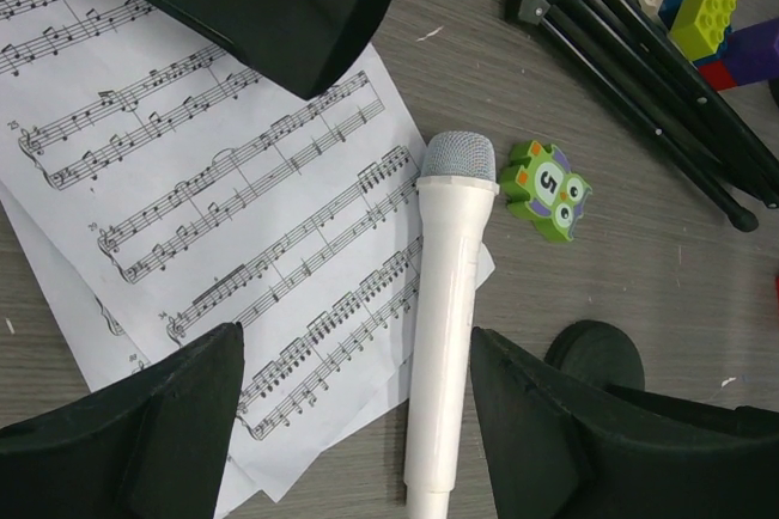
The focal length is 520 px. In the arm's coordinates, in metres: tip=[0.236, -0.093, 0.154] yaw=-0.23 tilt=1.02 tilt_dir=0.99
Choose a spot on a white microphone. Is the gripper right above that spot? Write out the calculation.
White microphone: pixel (457, 185)
Going straight down, the gripper lands at: (227, 319)
Offset right in the image ≈ 0.115 m
Offset up in the image ≈ 0.074 m
Image right, in the arm's axes = (cos(yaw), sin(yaw)) = (cos(-0.23), sin(-0.23)) = (0.974, -0.228)
Image up, in the arm's axes = (-sin(yaw), cos(yaw)) = (0.228, 0.974)
Move = offset right × image right + offset up × image up = 0.115 × (0.974, -0.228) + 0.074 × (0.228, 0.974) = (0.129, 0.046) m
Goal = tip + move = (0.236, -0.093) + (0.129, 0.046) = (0.365, -0.047) m
Distance to move = √(0.129² + 0.046²) = 0.137 m
Lined up (within 0.02 m)? 0.137 ≥ 0.02, so no
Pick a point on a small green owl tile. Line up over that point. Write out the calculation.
Small green owl tile: pixel (545, 190)
Going straight down, the gripper lands at: (227, 319)
Offset right in the image ≈ 0.213 m
Offset up in the image ≈ 0.087 m
Image right, in the arm's axes = (cos(yaw), sin(yaw)) = (cos(-0.23), sin(-0.23)) = (0.974, -0.228)
Image up, in the arm's axes = (-sin(yaw), cos(yaw)) = (0.228, 0.974)
Move = offset right × image right + offset up × image up = 0.213 × (0.974, -0.228) + 0.087 × (0.228, 0.974) = (0.227, 0.036) m
Goal = tip + move = (0.236, -0.093) + (0.227, 0.036) = (0.463, -0.057) m
Distance to move = √(0.227² + 0.036²) = 0.230 m
Lined up before the move (within 0.02 m)? 0.230 ≥ 0.02, so no
